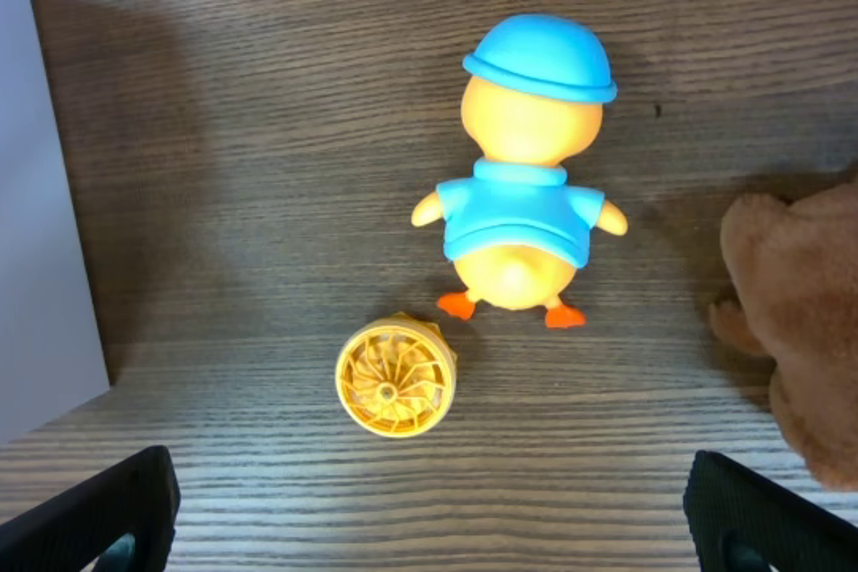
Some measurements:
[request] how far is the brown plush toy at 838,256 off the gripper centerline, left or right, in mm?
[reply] Right 118 mm.
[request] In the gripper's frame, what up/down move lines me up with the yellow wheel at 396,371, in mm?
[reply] Down 52 mm.
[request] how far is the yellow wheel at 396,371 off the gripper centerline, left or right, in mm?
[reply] Left 17 mm.
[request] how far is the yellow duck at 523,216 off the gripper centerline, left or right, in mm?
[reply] Right 30 mm.
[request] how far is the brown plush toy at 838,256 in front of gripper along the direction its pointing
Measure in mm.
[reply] 69 mm.
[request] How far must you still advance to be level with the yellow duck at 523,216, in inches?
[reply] 3.9 in.
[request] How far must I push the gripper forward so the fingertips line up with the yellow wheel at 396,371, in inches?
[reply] 4.3 in.
